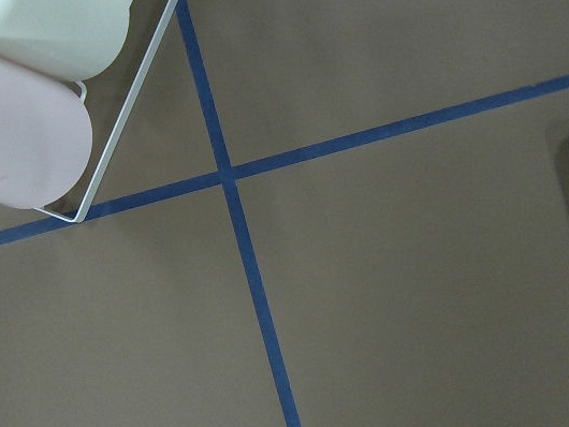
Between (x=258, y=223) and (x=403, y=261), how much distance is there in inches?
4.21

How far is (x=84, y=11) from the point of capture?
24.2cm

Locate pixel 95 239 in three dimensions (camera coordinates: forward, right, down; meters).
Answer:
(0.356, -0.136, 0.019)

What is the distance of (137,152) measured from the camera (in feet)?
1.18

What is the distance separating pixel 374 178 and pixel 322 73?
85 millimetres

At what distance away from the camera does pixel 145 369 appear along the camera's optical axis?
13.91 inches

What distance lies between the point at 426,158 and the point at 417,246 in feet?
0.21

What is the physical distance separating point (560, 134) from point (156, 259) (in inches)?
12.01

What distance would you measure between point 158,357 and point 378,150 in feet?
0.71

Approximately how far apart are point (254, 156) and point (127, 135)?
94 mm

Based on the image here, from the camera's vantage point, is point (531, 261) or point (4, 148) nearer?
point (4, 148)

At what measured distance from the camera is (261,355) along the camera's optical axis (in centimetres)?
35.6

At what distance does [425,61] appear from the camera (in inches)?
14.40

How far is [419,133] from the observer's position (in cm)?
36.4

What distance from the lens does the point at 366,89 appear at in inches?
14.34

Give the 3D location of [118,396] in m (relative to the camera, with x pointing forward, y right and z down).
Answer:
(0.352, -0.118, 0.130)

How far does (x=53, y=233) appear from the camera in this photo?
0.35m

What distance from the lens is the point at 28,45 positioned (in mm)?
226

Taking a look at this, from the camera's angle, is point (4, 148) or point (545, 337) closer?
point (4, 148)

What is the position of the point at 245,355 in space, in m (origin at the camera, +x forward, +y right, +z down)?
(0.355, -0.028, 0.101)

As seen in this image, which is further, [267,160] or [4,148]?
[267,160]
